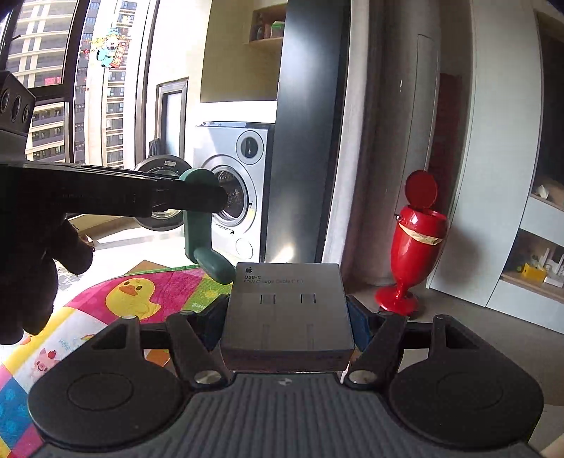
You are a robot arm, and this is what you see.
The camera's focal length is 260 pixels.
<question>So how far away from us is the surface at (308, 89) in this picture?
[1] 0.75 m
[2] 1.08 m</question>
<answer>2</answer>
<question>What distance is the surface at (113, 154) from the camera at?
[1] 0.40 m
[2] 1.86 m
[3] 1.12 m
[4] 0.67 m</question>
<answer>2</answer>
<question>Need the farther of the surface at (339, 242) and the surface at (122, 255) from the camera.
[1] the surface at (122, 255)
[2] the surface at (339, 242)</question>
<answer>1</answer>
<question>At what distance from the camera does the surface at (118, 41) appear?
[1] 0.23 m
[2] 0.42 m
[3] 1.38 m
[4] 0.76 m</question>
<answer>3</answer>
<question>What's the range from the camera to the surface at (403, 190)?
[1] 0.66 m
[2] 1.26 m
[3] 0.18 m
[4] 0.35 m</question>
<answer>2</answer>
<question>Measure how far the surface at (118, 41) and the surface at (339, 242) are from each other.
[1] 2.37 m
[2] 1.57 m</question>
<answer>1</answer>
